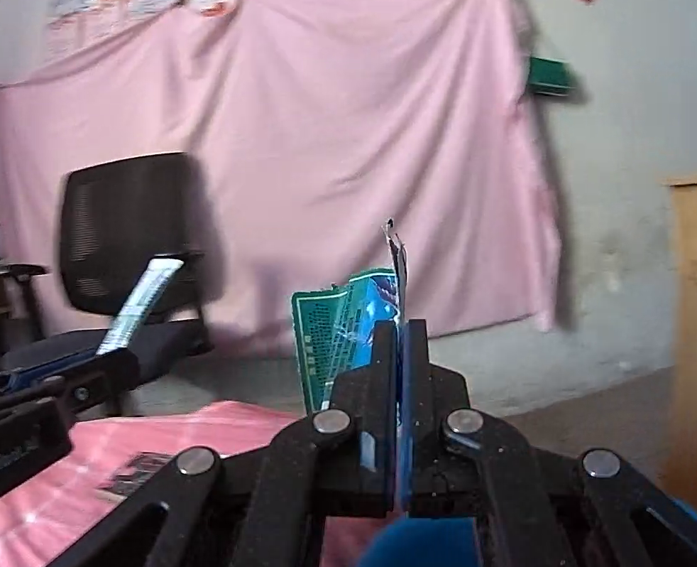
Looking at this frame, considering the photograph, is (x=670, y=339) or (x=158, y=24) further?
(x=670, y=339)

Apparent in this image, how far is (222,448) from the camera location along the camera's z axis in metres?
0.403

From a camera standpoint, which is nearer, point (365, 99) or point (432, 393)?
point (432, 393)

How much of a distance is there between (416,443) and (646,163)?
1584 millimetres

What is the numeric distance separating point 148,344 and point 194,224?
0.469 metres

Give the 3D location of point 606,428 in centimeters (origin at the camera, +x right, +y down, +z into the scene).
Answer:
(76.3, 47.0, 111.2)

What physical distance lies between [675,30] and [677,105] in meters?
0.341

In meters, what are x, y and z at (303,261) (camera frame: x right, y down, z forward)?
(-0.130, -0.063, 1.256)

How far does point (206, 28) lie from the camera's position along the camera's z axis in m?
1.174

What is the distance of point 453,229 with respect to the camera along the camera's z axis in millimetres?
1228

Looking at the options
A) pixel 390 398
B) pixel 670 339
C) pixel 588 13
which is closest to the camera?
pixel 390 398

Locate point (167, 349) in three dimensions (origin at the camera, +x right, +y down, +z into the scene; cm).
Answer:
(-38.8, 15.0, 87.6)

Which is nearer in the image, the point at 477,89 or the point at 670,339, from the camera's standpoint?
the point at 477,89

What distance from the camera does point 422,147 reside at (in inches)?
47.26

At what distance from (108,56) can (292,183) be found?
0.824 meters

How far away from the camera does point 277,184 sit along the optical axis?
4.067 ft

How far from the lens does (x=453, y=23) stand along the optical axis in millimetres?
1145

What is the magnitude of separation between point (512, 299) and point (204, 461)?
1.306 meters

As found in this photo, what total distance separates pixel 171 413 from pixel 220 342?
0.371 meters

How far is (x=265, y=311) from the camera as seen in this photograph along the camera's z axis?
1.276m

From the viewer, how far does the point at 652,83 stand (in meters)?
1.172

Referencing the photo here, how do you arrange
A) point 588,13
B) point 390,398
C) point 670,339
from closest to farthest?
point 390,398 → point 588,13 → point 670,339

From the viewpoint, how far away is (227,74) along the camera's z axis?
1206 millimetres
